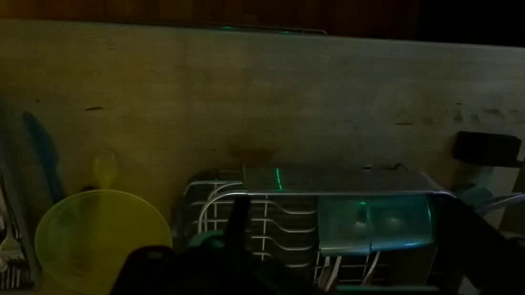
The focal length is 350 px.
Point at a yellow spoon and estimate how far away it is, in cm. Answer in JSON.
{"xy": [105, 167], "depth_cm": 49.0}
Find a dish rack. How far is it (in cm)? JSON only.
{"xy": [342, 182], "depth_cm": 48.1}
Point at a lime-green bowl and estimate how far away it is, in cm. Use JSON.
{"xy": [101, 240], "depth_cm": 54.0}
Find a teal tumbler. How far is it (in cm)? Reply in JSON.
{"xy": [396, 221], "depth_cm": 47.0}
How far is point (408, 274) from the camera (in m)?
0.557
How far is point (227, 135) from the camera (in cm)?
50.1
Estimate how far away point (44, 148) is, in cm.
47.7
